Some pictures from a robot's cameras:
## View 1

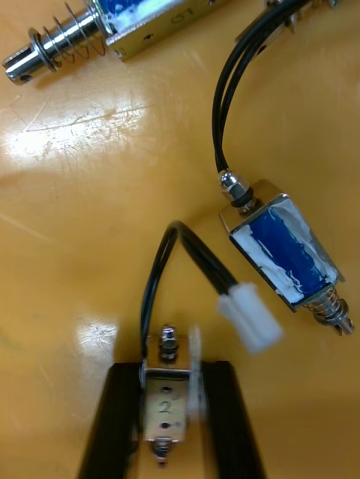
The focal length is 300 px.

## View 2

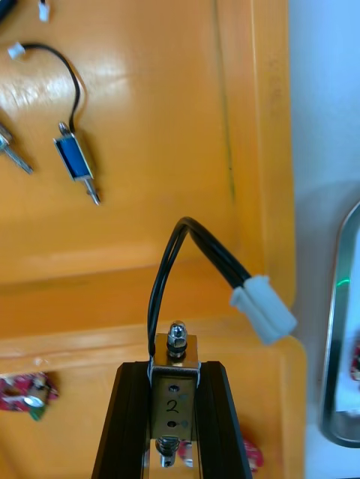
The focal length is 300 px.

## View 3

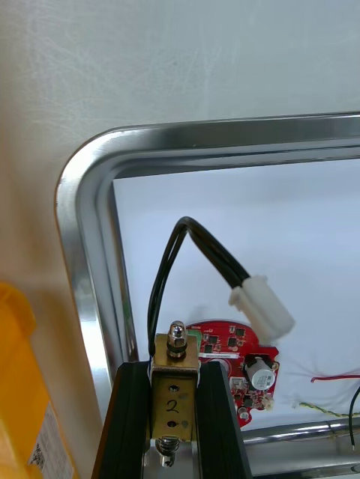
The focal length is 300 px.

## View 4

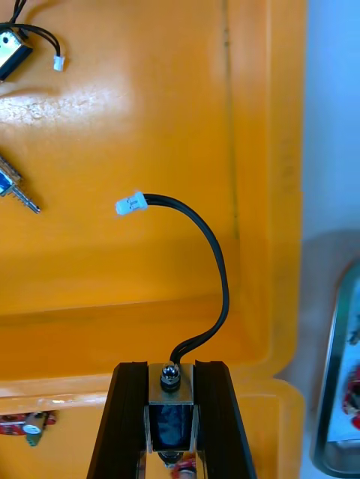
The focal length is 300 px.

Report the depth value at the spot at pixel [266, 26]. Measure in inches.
4.4 inches
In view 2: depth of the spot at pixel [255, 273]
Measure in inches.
7.0 inches
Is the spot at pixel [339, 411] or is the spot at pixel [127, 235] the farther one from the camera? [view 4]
The spot at pixel [339, 411]
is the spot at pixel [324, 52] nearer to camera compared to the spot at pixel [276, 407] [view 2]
Yes
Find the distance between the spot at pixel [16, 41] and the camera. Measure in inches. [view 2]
7.0 inches
